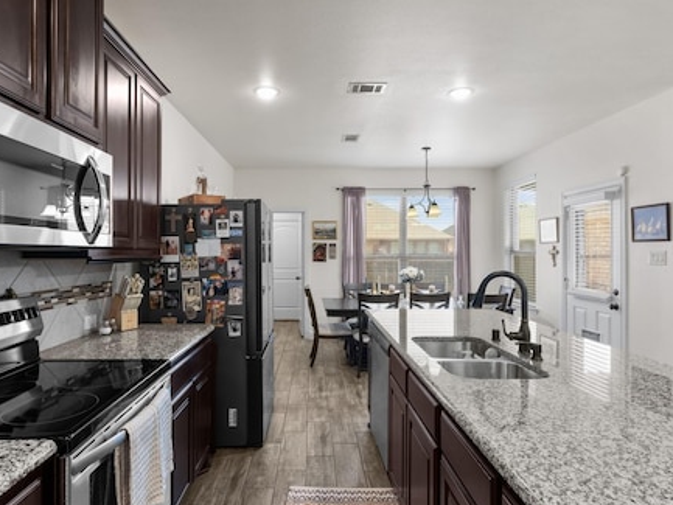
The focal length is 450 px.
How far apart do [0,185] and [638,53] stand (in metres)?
3.60

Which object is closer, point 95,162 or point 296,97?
point 95,162

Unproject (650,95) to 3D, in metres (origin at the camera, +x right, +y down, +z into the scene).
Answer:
(2.64, -1.32, 3.89)

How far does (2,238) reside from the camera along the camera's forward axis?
4.02 ft

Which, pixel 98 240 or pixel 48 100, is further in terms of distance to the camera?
pixel 98 240

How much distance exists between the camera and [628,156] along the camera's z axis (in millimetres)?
4245

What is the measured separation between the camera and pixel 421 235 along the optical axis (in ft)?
24.0

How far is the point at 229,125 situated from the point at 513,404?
4.10 m

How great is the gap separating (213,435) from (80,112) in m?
2.15

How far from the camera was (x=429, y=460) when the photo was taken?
159 cm

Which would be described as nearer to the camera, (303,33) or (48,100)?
(48,100)

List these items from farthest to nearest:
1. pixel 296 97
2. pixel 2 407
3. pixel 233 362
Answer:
pixel 296 97
pixel 233 362
pixel 2 407

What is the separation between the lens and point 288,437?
10.6 ft

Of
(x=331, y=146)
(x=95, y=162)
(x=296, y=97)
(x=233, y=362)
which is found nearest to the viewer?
(x=95, y=162)

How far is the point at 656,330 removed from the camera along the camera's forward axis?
12.7 ft

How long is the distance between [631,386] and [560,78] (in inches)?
108

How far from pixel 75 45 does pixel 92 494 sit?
1530 mm

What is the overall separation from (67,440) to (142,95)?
2029 mm

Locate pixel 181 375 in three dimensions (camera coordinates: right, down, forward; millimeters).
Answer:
(-763, 603, 2197)

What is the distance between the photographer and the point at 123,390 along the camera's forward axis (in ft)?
4.82

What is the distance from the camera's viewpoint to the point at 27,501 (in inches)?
39.4

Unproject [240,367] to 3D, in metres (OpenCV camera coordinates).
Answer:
(-0.64, 0.76, 2.97)

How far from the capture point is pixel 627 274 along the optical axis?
4.25m
